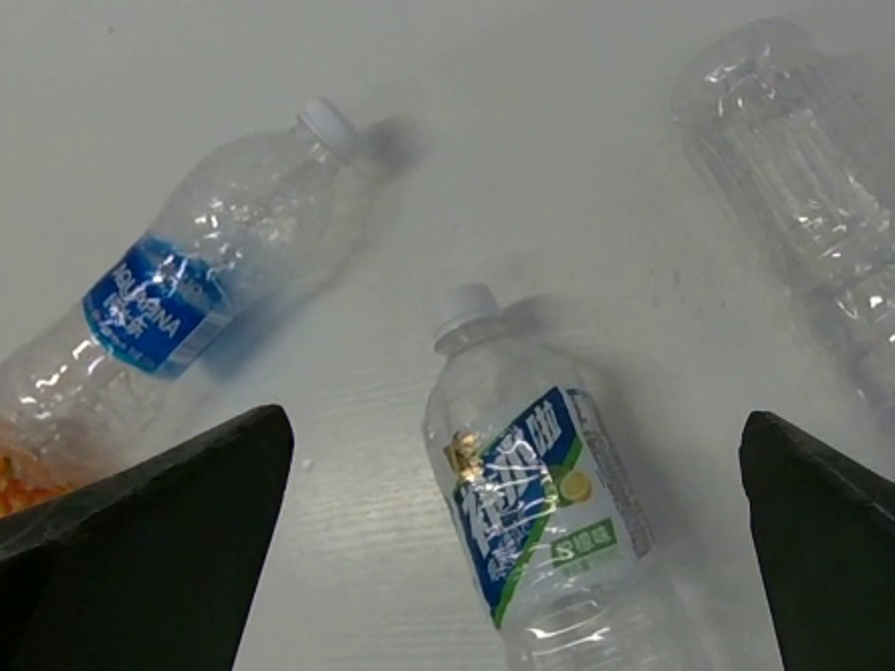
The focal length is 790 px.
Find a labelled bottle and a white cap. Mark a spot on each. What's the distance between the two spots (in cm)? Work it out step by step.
Labelled bottle: pixel (69, 406), depth: about 35.5 cm
White cap: pixel (319, 117), depth: about 34.3 cm
Difference in the image plane: about 17.3 cm
Depth difference = 35.5 - 34.3 = 1.2 cm
Straight-line distance = sqrt(difference in the image plane^2 + depth difference^2) = sqrt(17.3^2 + 1.2^2) = 17.3 cm
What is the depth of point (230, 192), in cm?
34.5
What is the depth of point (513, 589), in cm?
27.0
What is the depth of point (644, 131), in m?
0.347
